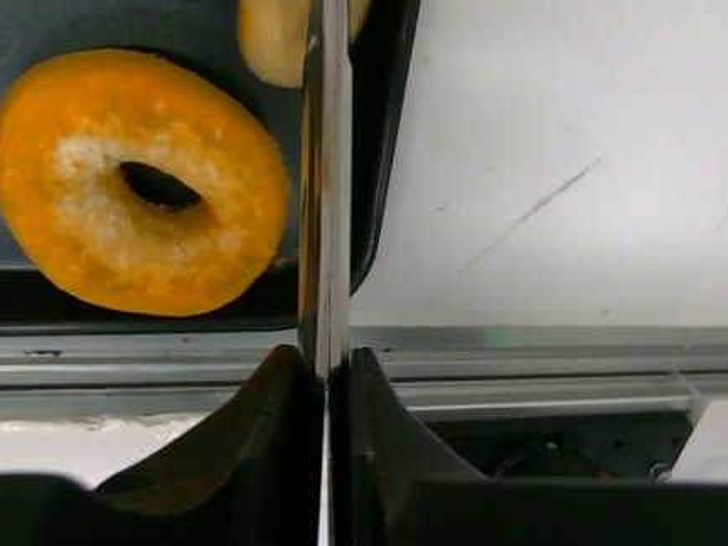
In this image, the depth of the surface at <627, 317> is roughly 34.3 cm.
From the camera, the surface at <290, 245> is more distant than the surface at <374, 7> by 4.4 cm.
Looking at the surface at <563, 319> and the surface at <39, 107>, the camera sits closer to the surface at <39, 107>.
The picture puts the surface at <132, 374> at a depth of 28.2 cm.
